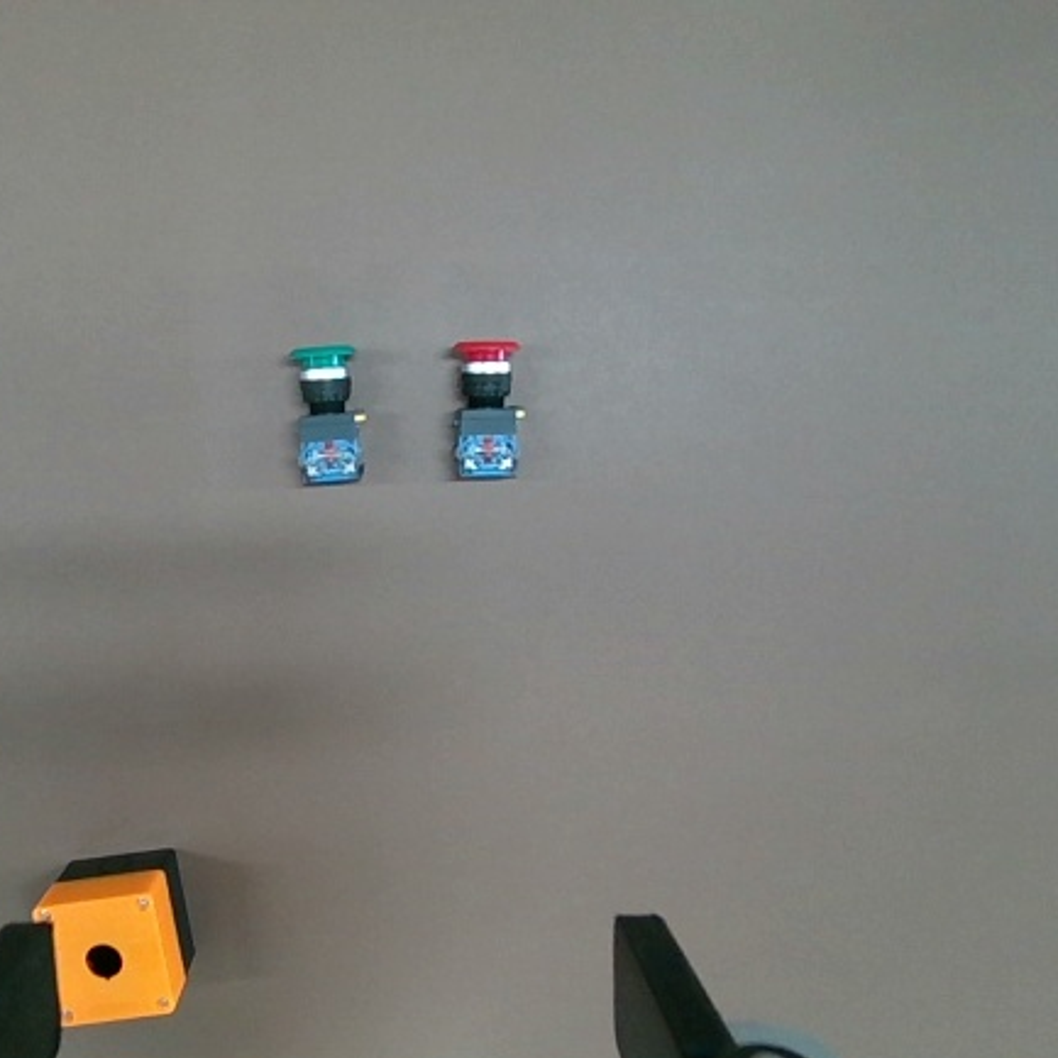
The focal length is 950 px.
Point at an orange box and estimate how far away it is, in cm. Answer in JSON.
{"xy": [113, 910], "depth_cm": 56.1}
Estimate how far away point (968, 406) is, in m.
0.566
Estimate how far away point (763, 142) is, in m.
0.540
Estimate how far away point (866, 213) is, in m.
0.547
